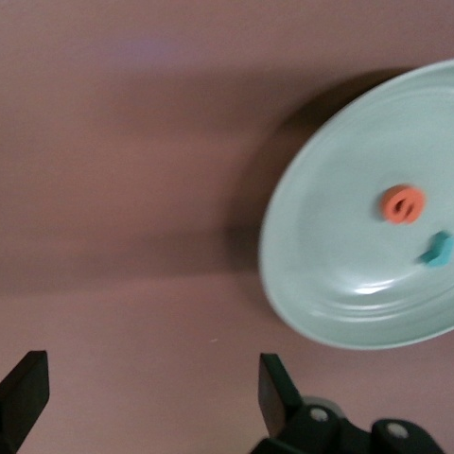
For a two-finger grasp, how wide is the teal letter seen at (439, 248)?
1.7 centimetres
Any idea how far the green plate seen at (321, 274) is from the teal letter seen at (439, 248)?
8.3 centimetres
Give me the range from the camera to the green plate seen at (321, 274).
26.0 centimetres
How much distance separates the camera from the teal letter seen at (439, 248)?
25.3 centimetres
How long is the teal letter seen at (439, 248) please?
2.6 centimetres
